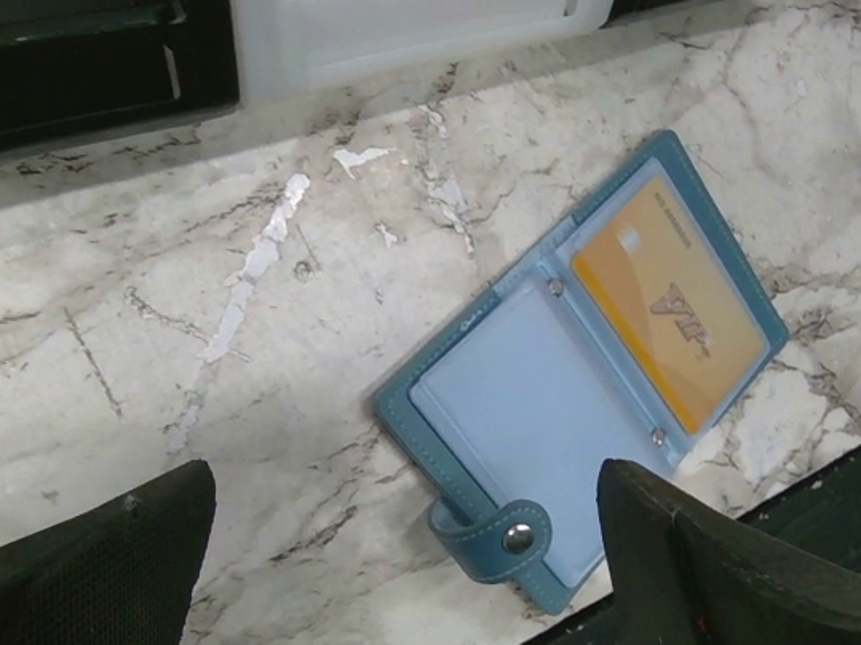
(1) Suppose the gold credit card at (646, 267) was the goal and the gripper had been traveling to the left as the camera sees it. Has it stopped short or overshot?
Solution: overshot
(2) Going to the gold credit card at (646, 267) and then back again, does the gripper move rightward first, in the camera's view?
Solution: yes
